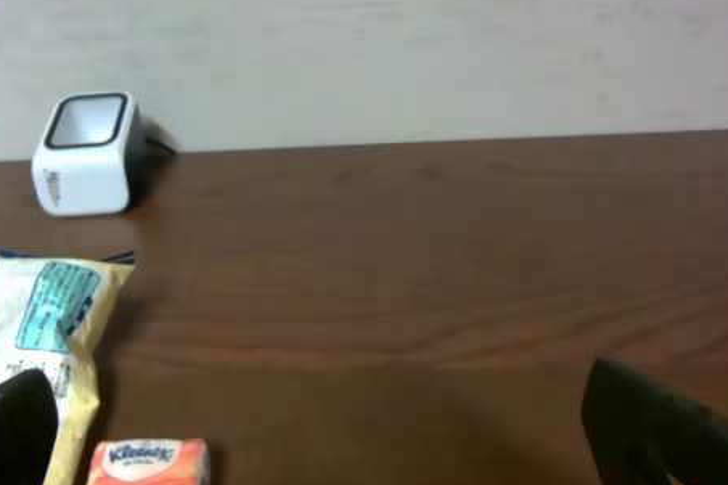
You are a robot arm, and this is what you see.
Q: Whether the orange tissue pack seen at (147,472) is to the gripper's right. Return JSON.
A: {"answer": false}
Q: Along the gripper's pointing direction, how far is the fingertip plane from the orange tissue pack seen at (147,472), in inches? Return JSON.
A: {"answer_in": 3.5}
